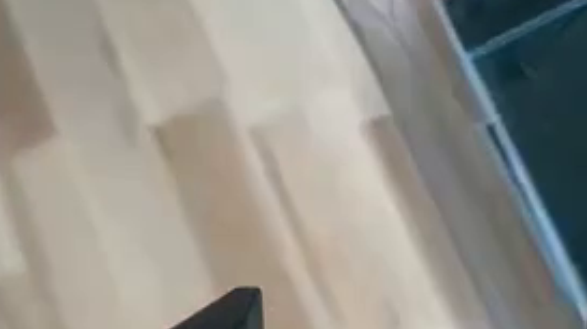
(1) the depth at the spot at pixel (x=452, y=33)?
Solution: Roughly 10.9 inches.
(2) Which is farther away in this picture, the spot at pixel (x=360, y=134) or the spot at pixel (x=1, y=272)?
Solution: It's the spot at pixel (x=1, y=272).
(3) How far does the camera sit from the spot at pixel (x=246, y=108)?
Solution: I'd say 12.7 inches.
